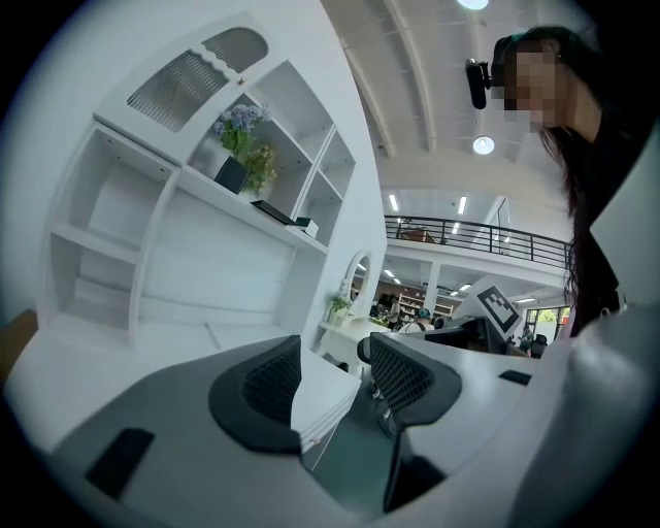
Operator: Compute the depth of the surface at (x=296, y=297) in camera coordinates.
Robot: The camera is 866 millimeters from the surface at (x=296, y=297).
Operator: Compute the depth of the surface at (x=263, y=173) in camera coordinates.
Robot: The camera is 583 millimeters from the surface at (x=263, y=173).
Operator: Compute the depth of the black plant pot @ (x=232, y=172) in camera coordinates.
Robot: The camera is 422 millimeters from the black plant pot @ (x=232, y=172).
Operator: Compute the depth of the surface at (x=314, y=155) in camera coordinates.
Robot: The camera is 653 millimeters from the surface at (x=314, y=155).
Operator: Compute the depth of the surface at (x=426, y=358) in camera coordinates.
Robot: The camera is 57 millimeters from the surface at (x=426, y=358).
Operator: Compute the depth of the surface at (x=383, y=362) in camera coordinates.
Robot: The camera is 80 millimeters from the surface at (x=383, y=362).
